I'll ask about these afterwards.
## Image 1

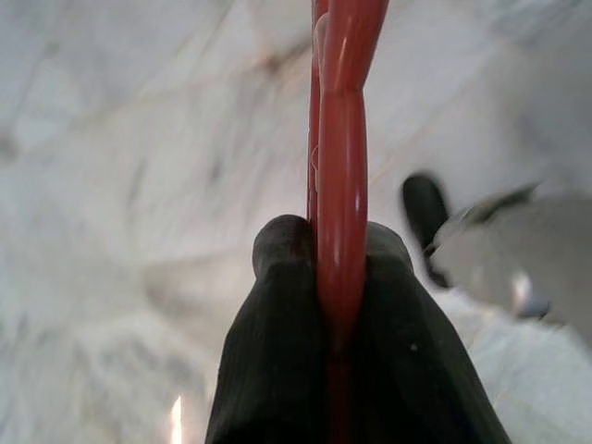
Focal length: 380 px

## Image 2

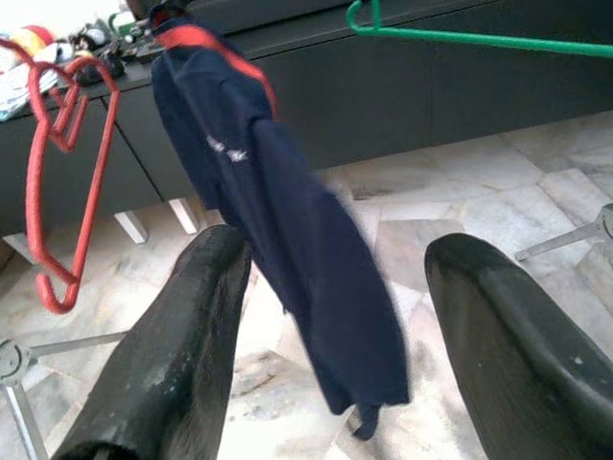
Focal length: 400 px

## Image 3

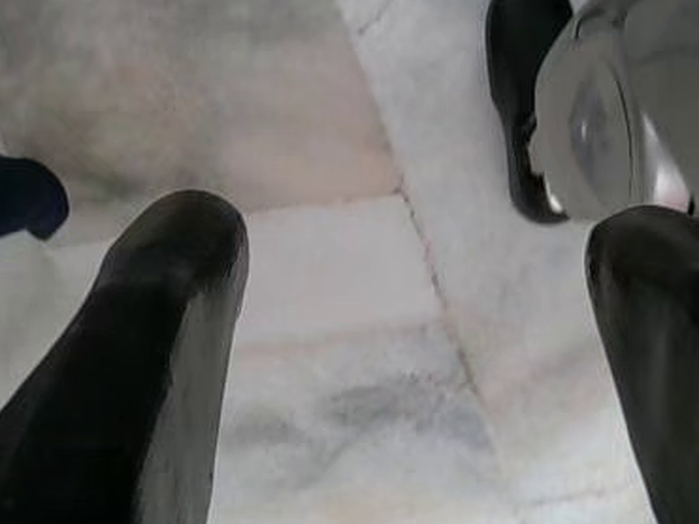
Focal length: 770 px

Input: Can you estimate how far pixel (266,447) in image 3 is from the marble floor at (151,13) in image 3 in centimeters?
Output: around 37.0 centimetres
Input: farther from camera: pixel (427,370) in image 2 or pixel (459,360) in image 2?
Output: pixel (427,370) in image 2
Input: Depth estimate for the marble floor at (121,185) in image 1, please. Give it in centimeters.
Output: around 77.2 centimetres
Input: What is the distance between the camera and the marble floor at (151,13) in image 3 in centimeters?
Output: around 58.4 centimetres
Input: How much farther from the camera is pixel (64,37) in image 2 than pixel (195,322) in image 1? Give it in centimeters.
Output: 43.3 centimetres
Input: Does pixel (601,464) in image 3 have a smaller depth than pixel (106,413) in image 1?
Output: yes
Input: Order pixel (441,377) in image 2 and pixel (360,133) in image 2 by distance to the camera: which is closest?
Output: pixel (441,377) in image 2
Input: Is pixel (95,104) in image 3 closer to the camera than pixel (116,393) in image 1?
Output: yes
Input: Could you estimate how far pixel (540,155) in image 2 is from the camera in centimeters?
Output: around 123.0 centimetres
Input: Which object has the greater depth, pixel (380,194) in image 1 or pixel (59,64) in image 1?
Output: pixel (59,64) in image 1
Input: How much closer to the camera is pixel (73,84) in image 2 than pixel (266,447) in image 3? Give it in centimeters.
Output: 30.2 centimetres
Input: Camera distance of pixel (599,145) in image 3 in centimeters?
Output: around 30.6 centimetres
